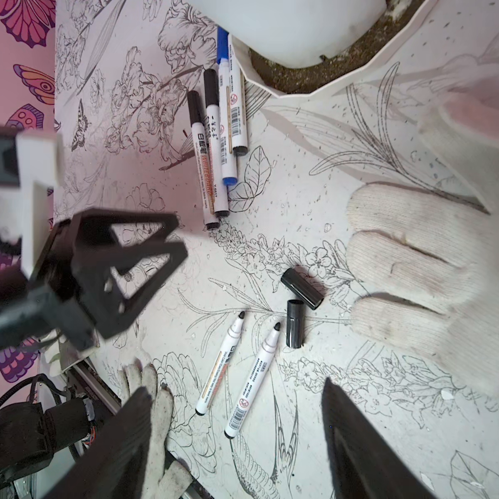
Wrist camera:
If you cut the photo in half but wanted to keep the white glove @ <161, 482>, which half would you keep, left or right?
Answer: left
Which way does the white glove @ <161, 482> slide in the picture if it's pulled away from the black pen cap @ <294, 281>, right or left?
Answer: left
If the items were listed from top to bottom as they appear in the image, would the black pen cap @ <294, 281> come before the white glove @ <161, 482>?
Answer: yes
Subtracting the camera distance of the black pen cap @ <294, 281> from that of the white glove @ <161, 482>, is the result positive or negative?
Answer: positive
